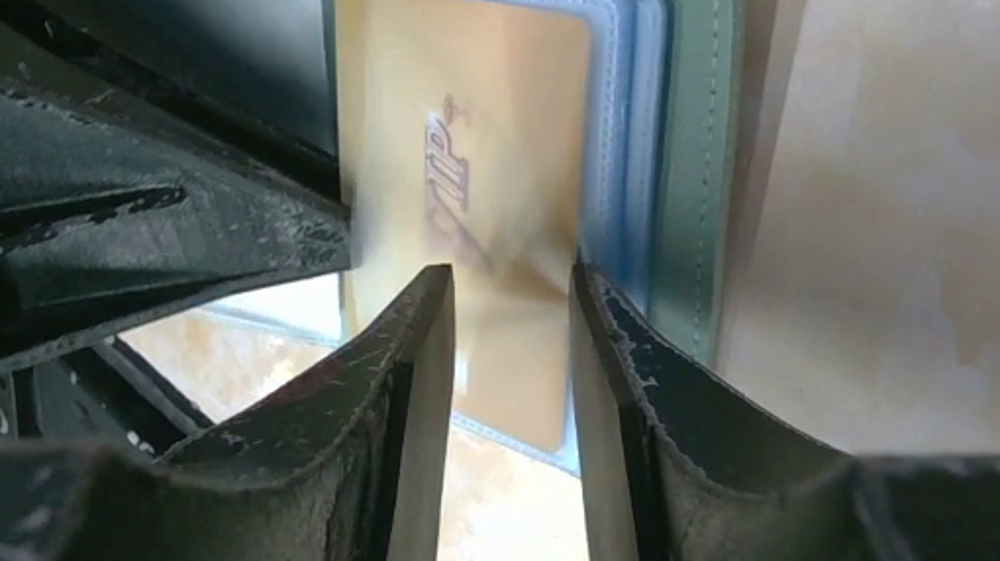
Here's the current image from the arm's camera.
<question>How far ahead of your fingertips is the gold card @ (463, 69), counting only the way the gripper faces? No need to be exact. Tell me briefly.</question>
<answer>The approach-axis offset between the TCP and the gold card @ (463, 69) is 3 cm.</answer>
